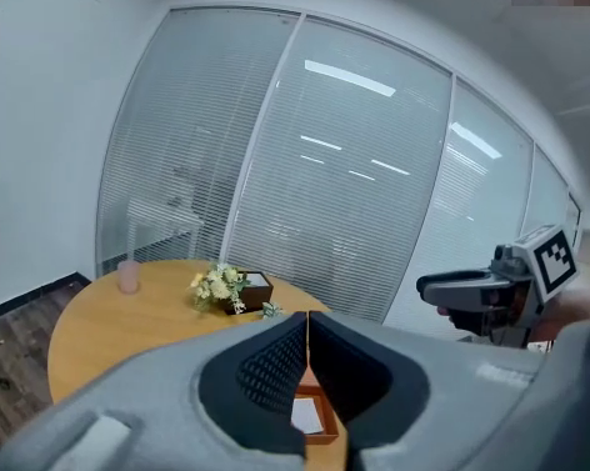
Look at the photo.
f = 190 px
| camera range to point column 299, row 229 (cm) | 106.2 |
| point column 465, row 78 z-depth (cm) | 79.2 |
| depth reading for point column 220, row 185 (cm) | 102.8 |
| range to point column 360, row 284 (cm) | 111.8 |
| point column 273, row 257 camera depth (cm) | 109.8 |
